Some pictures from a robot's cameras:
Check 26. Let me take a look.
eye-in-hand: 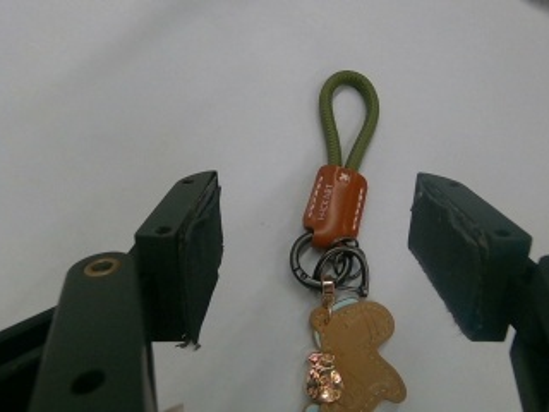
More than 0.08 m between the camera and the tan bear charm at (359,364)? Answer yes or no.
yes
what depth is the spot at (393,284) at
0.170 m
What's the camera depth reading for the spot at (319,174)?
0.177 m
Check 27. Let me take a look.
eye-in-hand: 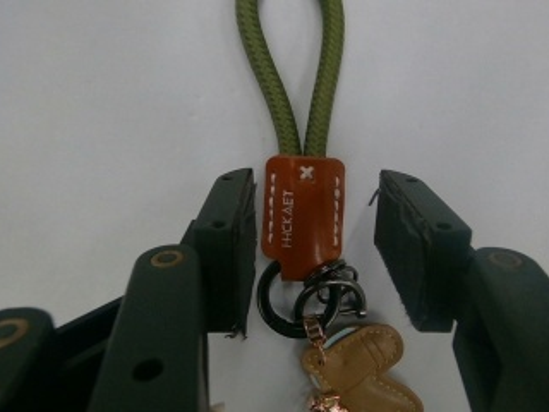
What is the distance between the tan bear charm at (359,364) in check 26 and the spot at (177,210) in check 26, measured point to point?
0.105 m
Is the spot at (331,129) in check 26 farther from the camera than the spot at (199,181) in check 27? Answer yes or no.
yes
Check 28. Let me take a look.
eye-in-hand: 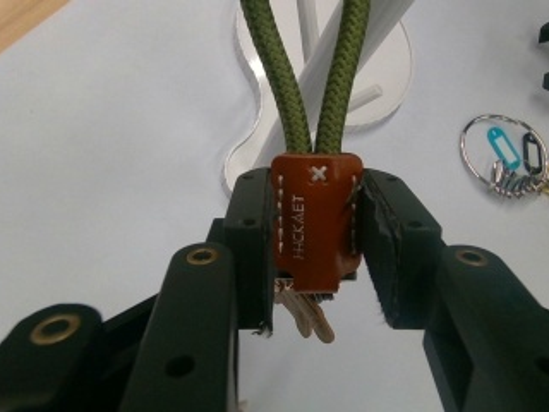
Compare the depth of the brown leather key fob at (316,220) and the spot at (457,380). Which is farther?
the brown leather key fob at (316,220)
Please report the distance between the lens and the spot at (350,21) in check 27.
0.122 m
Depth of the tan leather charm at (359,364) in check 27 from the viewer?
0.127 m
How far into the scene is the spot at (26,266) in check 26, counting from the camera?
0.162 m
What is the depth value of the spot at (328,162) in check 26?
0.187 m
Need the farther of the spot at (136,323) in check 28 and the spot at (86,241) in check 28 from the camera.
the spot at (86,241) in check 28
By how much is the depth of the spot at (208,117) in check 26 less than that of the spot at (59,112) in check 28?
0.069 m
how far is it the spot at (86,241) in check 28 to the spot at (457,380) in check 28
0.240 m
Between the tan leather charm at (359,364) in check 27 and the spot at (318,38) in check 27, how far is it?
0.111 m
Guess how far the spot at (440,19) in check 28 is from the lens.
0.385 m
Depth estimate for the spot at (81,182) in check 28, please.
0.257 m
